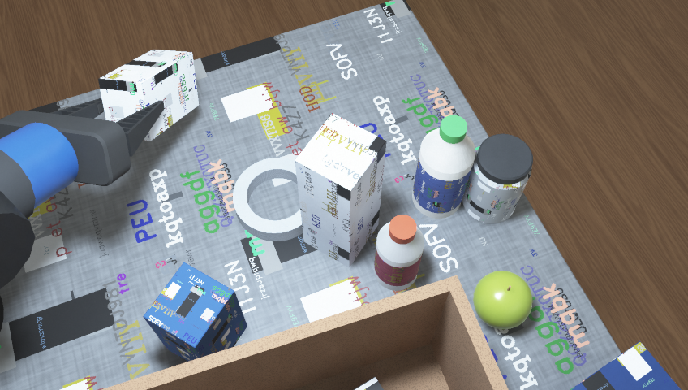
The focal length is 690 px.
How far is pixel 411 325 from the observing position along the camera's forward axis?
72.2 centimetres

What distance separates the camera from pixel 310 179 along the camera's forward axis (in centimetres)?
72.3

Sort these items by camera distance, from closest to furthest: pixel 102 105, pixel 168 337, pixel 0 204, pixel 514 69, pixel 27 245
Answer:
pixel 0 204, pixel 27 245, pixel 168 337, pixel 102 105, pixel 514 69

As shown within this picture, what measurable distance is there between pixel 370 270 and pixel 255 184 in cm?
19.1

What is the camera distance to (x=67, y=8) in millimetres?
2349

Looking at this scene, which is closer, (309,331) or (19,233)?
(19,233)

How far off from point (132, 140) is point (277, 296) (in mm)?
256

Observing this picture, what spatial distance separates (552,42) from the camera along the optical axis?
2279 mm

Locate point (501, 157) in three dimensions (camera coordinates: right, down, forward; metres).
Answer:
(0.185, -0.044, 0.807)

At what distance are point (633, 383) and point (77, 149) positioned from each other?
616 millimetres

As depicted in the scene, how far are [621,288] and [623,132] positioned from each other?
517 millimetres

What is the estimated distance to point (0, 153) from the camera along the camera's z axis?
62.0 cm

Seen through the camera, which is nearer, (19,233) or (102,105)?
(19,233)

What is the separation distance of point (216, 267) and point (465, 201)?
0.327 meters

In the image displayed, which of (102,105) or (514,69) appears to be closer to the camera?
(102,105)

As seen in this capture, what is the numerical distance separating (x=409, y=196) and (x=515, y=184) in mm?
155

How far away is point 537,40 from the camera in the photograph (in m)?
2.284

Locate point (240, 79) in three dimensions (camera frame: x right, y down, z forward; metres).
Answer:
(-0.151, -0.169, 1.006)

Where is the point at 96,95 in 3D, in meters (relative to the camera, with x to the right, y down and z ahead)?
(-0.355, -0.143, 0.991)

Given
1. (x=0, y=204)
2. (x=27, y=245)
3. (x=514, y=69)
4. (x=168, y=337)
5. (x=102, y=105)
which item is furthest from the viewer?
(x=514, y=69)

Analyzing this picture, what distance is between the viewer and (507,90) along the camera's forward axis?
2.181 metres

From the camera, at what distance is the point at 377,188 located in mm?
788

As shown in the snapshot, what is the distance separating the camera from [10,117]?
718 mm
